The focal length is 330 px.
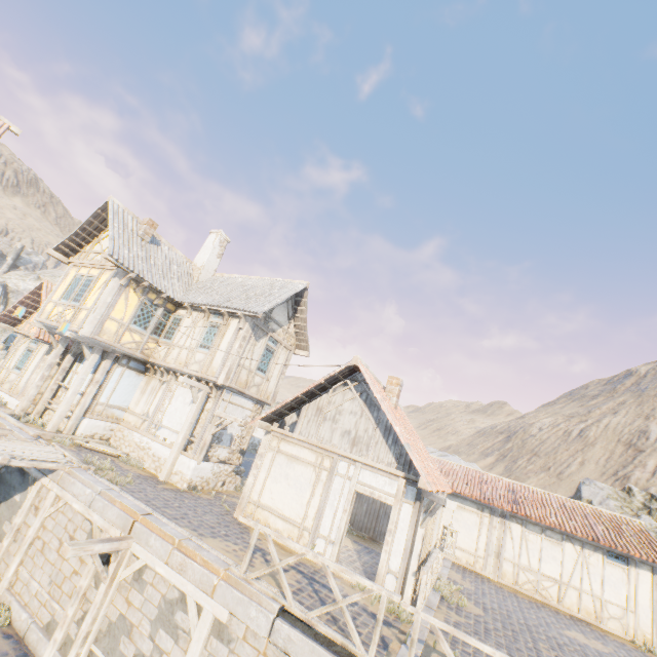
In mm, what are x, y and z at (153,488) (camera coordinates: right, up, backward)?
(-5903, -5383, -11078)

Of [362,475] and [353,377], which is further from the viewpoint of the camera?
[353,377]

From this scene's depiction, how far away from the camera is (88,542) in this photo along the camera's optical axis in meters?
7.04

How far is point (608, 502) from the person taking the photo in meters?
22.7

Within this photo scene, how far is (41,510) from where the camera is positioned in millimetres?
9367

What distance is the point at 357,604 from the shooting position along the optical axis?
7.81 m

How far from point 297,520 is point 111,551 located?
4897 mm

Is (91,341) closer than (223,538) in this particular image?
No

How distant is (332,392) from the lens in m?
11.5

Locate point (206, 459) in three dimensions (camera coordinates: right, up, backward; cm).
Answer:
(-490, -527, -1322)

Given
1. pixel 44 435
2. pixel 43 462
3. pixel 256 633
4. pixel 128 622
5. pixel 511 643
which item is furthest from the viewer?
pixel 44 435

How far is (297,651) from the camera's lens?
575 cm

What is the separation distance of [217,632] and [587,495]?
2820cm

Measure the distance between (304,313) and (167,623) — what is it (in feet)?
40.2

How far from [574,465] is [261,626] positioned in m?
57.0

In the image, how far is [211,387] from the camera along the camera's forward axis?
1351 centimetres

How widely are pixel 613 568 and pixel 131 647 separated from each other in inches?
692

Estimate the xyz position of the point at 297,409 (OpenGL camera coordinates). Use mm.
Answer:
(-1111, -2859, -11656)

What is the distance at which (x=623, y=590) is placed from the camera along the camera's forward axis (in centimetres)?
1323

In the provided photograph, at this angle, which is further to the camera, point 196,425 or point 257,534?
point 196,425

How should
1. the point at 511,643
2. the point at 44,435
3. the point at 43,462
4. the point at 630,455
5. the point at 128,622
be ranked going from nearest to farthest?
the point at 128,622
the point at 511,643
the point at 43,462
the point at 44,435
the point at 630,455

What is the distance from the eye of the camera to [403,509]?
30.4ft

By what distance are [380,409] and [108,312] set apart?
1138 centimetres
